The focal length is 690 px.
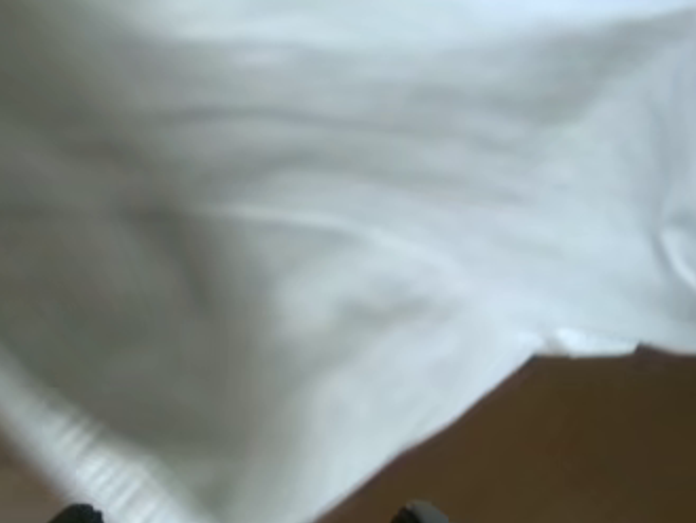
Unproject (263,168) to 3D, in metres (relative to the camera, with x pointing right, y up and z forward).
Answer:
(-0.020, 0.021, 0.157)

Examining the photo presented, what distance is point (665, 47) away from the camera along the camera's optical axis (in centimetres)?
23.0

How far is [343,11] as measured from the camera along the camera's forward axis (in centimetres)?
16.5

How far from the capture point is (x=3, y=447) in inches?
5.48

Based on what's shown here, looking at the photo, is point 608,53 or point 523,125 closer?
point 523,125

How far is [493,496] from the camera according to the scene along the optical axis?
0.233m

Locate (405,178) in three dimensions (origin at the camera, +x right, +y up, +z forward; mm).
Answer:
(13, 20, 174)

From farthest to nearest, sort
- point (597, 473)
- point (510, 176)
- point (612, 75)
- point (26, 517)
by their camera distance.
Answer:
point (597, 473), point (612, 75), point (510, 176), point (26, 517)

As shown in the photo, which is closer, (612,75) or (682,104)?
(612,75)

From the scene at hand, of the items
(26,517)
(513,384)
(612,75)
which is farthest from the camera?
(513,384)

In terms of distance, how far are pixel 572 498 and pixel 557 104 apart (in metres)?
0.143

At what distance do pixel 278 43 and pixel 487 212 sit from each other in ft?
0.229

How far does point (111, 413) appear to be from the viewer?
0.145 meters

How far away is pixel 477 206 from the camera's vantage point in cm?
18.5

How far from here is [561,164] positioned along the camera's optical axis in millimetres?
201

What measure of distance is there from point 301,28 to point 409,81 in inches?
1.23

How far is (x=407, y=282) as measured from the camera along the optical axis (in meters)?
0.173

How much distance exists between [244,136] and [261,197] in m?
0.014

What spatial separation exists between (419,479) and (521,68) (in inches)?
4.82

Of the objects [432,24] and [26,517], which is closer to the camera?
[26,517]

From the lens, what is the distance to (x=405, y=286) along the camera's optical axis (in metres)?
0.173

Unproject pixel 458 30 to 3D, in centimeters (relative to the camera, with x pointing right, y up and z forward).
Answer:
(2.7, 5.9, 18.4)

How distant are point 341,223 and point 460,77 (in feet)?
0.173
